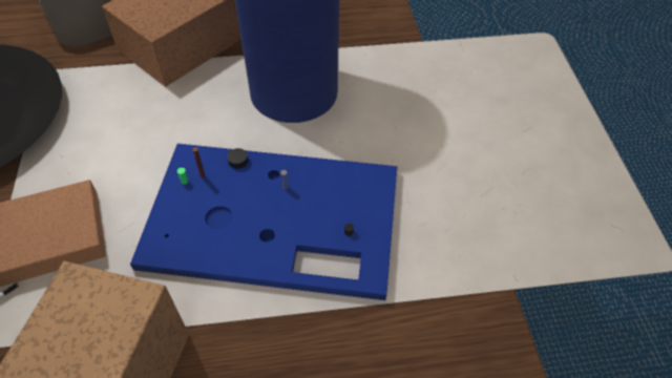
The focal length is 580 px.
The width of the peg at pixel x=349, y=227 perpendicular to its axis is 0.008 m.
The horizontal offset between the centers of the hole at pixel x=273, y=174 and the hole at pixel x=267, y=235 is 0.068 m.
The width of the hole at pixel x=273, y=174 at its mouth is 0.012 m.
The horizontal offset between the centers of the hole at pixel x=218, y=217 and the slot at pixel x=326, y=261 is 0.108 m.
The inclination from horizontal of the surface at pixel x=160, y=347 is 90 deg.
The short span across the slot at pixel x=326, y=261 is 0.027 m.
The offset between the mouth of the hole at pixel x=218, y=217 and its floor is 0.004 m.
